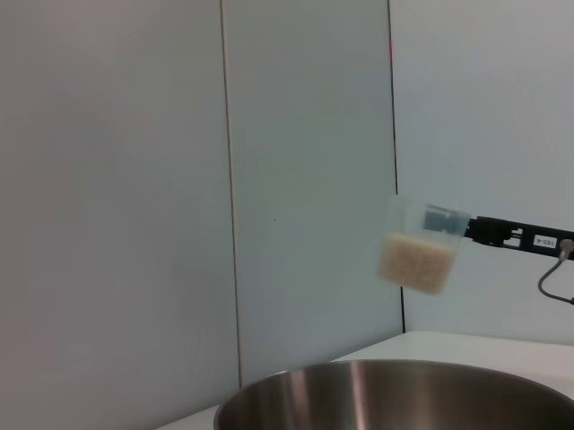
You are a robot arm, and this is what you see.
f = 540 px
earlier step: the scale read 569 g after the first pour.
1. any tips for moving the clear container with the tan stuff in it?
keep a steady grip and move it slowly, tipping it only when you want the contents to come out.
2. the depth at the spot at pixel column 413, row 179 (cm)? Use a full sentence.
Relative to the camera, the spot at pixel column 413, row 179 sits at a depth of 95.0 cm.
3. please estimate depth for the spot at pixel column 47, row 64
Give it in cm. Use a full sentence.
The estimated depth of the spot at pixel column 47, row 64 from the camera is 50.7 cm.
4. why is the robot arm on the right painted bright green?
it isn't green, the arm on the right is black.
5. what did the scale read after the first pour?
569 g
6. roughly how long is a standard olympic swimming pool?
an olympic pool is 50 metres long.
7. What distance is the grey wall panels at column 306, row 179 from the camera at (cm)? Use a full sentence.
The grey wall panels at column 306, row 179 is at a depth of 78.4 cm.
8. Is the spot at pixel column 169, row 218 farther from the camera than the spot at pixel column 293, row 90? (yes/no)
no
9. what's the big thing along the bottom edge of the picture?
it looks like a shiny metal bowl or pot, with only its upper part in view.
